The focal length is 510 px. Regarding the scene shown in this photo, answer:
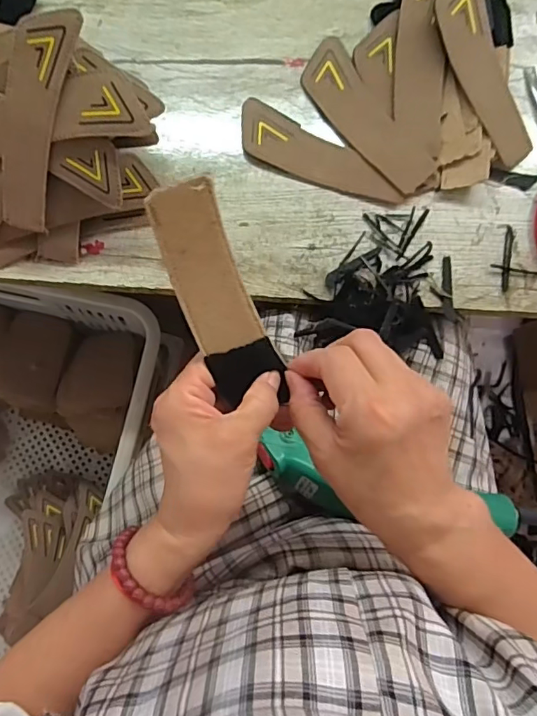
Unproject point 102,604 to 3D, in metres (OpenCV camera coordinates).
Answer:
(-0.100, 0.148, 0.286)

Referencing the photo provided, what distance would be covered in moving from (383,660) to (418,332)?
0.958ft

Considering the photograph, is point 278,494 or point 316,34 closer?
point 278,494

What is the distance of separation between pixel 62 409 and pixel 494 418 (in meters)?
0.764

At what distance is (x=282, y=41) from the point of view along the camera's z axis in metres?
0.485

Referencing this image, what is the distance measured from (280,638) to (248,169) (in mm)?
379

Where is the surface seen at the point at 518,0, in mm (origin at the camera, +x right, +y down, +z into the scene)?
(222, -320, 503)

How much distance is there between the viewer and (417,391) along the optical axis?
277mm

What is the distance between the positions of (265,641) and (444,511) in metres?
0.124

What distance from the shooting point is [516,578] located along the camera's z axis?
28.9 centimetres

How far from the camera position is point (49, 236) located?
0.423 meters

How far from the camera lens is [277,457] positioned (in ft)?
1.309

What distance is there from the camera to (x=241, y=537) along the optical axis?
403mm

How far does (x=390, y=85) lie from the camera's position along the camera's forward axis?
0.467 m

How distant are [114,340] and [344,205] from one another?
15.53 inches

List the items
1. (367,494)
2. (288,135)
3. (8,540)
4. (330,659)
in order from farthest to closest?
(8,540), (288,135), (367,494), (330,659)

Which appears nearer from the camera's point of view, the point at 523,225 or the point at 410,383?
the point at 410,383

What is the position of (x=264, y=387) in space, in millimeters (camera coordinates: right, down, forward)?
(-4, 19, 302)

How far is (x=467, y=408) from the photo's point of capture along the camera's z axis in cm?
45.7

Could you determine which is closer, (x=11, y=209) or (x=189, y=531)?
(x=189, y=531)

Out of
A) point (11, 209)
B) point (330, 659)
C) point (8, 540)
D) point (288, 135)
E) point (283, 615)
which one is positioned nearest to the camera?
point (330, 659)

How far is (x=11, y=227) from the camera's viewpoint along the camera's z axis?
1.381 ft

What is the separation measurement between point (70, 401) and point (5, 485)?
0.198 metres
